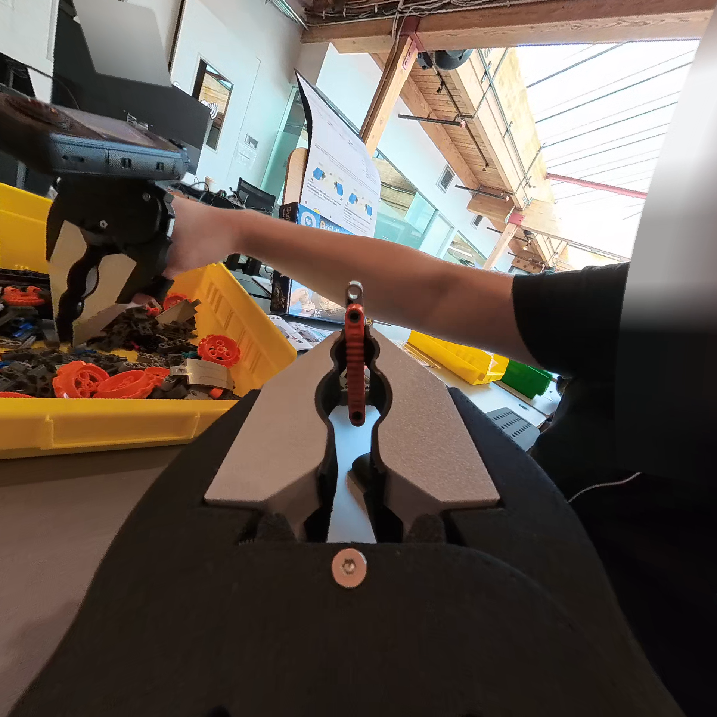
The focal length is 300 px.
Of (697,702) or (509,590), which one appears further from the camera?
(697,702)

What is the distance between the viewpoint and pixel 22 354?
0.241 meters

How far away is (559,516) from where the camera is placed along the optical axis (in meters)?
0.061

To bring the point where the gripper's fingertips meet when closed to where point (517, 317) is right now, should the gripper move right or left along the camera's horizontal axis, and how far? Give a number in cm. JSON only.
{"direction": "right", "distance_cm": 18.3}

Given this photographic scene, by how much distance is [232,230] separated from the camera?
1.042 feet

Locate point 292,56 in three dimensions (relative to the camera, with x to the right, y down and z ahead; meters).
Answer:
(-0.880, -4.028, 4.018)

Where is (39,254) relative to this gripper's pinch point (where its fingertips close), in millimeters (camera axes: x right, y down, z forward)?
(-350, -101, 178)

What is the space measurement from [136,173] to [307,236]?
0.159m

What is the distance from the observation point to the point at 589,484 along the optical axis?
0.277 metres

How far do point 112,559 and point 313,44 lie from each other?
18.401 feet

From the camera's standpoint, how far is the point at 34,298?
29.1 centimetres

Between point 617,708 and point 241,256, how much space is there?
325.1 centimetres

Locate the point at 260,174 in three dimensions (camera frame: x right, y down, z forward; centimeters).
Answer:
(-148.4, -278.4, 455.3)

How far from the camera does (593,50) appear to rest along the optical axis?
3.994 meters

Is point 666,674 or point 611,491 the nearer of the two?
point 666,674

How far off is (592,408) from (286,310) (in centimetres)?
51.9

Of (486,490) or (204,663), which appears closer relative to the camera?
(204,663)

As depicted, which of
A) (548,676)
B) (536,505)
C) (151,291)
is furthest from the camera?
(151,291)

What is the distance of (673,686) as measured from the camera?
7.72 inches

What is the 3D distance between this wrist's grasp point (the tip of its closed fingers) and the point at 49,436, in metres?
0.184

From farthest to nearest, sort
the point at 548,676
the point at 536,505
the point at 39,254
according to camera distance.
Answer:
the point at 39,254 → the point at 536,505 → the point at 548,676

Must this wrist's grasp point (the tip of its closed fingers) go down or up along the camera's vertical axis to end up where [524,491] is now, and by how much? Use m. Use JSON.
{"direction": "down", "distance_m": 0.043}

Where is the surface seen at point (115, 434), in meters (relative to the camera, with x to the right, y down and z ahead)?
(-0.156, 0.049, 0.193)

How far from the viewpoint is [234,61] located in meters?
3.656

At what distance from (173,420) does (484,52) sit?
205.24 inches

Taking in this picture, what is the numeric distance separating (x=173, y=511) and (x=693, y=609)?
0.328 meters

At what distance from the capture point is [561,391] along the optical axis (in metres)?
1.507
